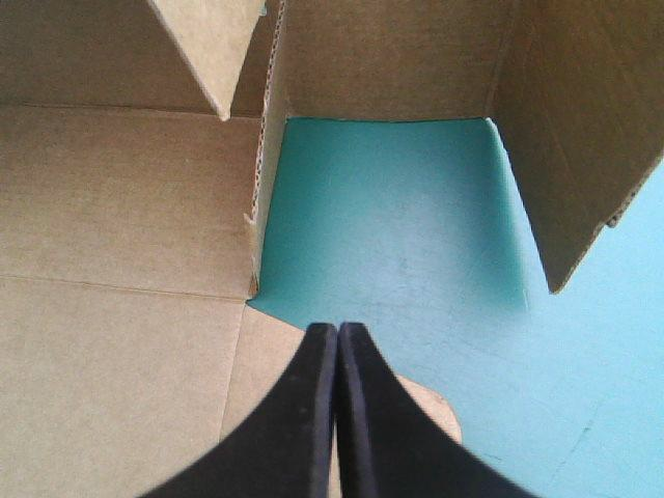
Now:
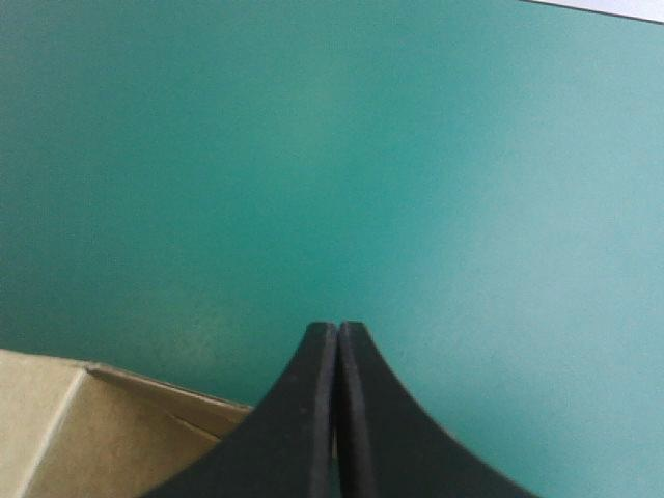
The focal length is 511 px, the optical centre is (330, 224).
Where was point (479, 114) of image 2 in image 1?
out of view
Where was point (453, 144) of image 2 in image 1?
out of view
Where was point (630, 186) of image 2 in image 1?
out of view
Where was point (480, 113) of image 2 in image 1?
out of view
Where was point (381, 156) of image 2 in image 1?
out of view
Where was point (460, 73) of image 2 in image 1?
out of view
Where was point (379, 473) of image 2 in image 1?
on the gripper
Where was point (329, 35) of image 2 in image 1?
out of view
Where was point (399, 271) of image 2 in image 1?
out of view
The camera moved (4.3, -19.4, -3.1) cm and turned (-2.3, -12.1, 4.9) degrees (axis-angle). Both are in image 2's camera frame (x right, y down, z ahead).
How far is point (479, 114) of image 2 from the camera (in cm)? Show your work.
In image 1: out of view, so can't triangulate
Depth by eye ≈ 32.8 cm
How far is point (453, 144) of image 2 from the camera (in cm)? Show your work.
In image 1: out of view, so can't triangulate
Depth by eye ≈ 32.7 cm
